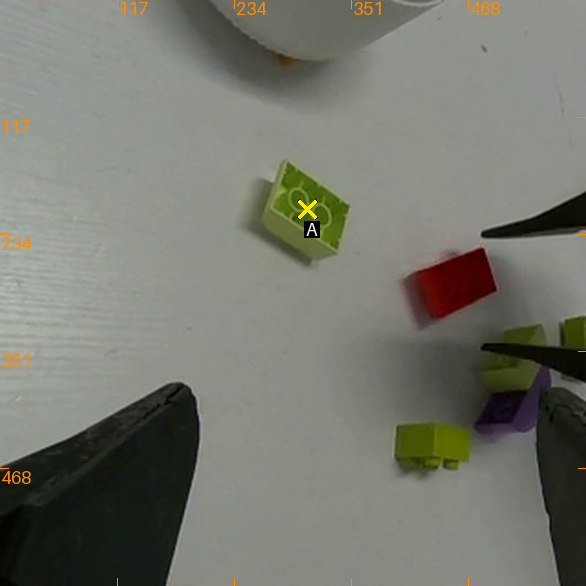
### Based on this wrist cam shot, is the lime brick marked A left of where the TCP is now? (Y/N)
Y

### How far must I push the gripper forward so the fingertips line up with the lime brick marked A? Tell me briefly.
20.3 centimetres or so.

